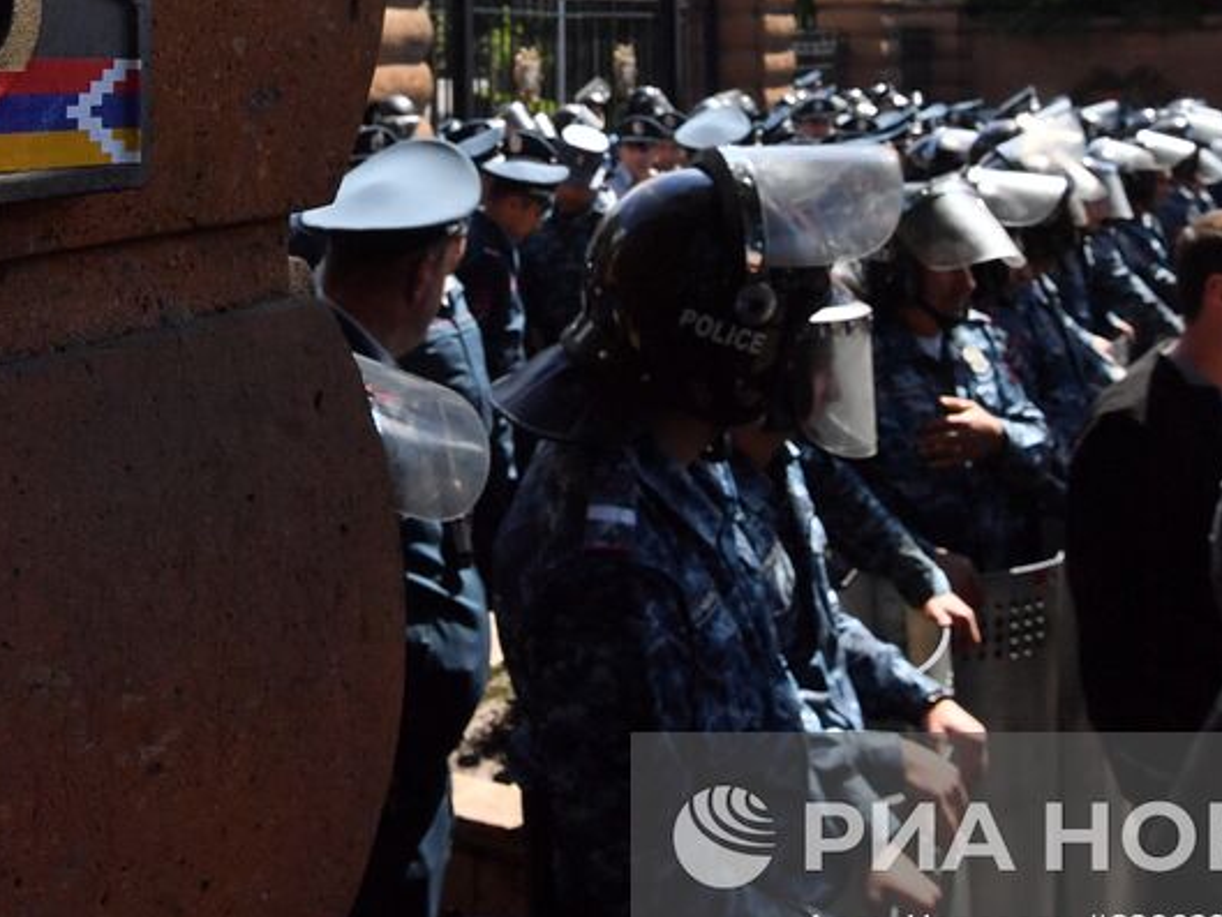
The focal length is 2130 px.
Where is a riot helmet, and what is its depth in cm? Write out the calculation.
Pixel: (721, 301)
Edges: (518, 421), (897, 195)
Span in the image = sqrt((897 - 518)^2 + (421 - 195)^2) = 441 px
Real span: about 42.9 cm
Depth = focal length * real span / span in the image = 2130 * 42.9 / 441 = 207.2 cm
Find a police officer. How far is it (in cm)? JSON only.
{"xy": [677, 615], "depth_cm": 188.8}
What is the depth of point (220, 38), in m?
1.279
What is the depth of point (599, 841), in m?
1.877
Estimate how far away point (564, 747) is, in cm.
188.7
